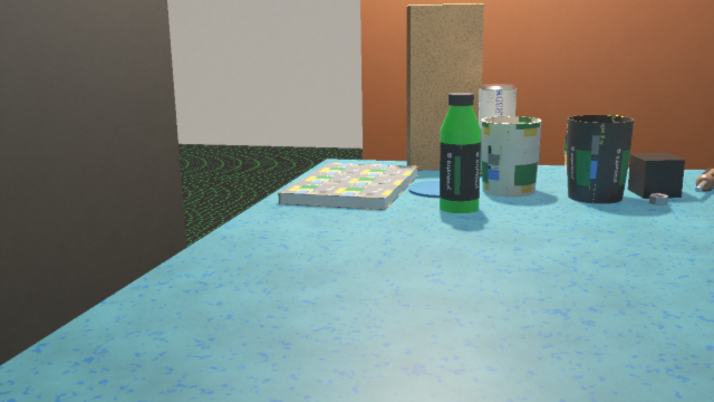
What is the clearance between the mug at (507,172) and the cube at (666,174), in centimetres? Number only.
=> 12.1
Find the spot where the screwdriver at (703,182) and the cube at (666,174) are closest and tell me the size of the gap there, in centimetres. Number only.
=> 1.4
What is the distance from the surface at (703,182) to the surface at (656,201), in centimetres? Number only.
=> 9.7
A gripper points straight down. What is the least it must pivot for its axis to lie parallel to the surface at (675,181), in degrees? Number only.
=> 0
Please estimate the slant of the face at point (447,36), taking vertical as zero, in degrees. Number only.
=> 0
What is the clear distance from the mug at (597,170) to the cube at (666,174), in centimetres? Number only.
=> 2.0
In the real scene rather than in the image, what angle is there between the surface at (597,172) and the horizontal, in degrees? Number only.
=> 86
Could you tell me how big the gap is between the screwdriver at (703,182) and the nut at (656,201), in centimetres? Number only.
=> 4.9
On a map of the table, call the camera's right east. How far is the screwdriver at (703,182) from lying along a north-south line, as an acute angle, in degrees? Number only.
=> 36
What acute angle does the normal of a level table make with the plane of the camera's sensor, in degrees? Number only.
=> 14
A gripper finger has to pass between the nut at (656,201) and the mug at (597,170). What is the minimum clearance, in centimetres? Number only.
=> 3.1
